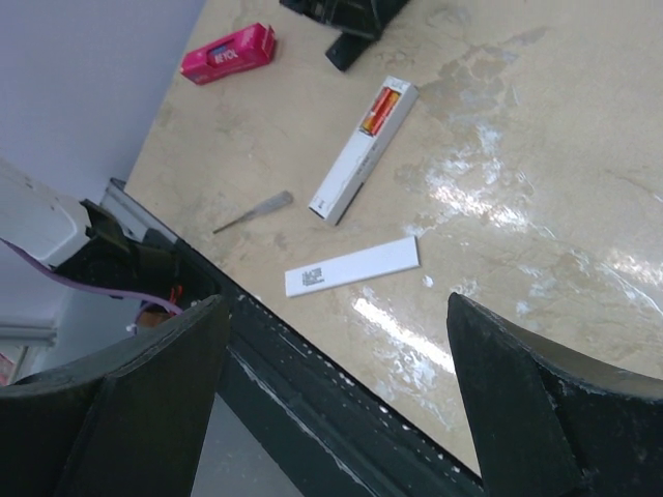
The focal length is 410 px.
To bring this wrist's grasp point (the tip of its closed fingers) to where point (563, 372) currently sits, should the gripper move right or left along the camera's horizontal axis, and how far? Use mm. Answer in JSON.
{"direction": "right", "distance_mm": 44}

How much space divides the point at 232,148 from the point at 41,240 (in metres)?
0.25

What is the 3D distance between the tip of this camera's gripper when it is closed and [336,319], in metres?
0.25

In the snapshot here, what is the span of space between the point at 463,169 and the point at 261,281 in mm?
247

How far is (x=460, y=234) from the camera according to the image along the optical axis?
1.106 feet

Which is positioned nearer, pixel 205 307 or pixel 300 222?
pixel 205 307

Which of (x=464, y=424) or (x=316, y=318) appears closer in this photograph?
(x=464, y=424)

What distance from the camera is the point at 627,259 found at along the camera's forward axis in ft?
0.88

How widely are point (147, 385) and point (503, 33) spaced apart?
38.9 centimetres

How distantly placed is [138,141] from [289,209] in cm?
42.8

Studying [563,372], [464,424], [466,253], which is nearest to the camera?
[563,372]

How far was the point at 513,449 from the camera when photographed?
9.3 cm

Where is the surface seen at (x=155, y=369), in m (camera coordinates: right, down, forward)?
(-0.042, 0.026, 0.092)

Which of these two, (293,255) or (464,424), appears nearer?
(464,424)

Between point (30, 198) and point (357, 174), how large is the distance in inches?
11.91

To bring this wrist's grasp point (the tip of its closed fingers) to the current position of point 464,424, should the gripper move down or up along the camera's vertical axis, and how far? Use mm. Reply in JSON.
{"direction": "down", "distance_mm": 110}

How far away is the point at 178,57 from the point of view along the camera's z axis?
2.297 ft

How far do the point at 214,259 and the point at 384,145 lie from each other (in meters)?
0.26

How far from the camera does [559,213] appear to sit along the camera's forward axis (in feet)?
0.97

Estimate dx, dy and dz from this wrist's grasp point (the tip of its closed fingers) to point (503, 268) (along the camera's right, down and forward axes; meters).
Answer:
(0.127, -0.007, 0.162)

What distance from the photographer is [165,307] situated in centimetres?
52.3

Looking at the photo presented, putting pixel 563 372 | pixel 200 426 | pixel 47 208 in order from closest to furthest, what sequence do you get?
pixel 563 372, pixel 200 426, pixel 47 208

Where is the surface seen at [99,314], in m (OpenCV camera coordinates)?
(-0.387, 0.096, 0.653)

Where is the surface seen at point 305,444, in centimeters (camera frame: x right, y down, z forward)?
(-3.2, 17.5, 37.3)

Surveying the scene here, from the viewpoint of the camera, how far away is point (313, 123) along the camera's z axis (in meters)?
0.46

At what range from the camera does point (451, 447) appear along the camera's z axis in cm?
30.7

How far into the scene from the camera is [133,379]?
8.2 cm
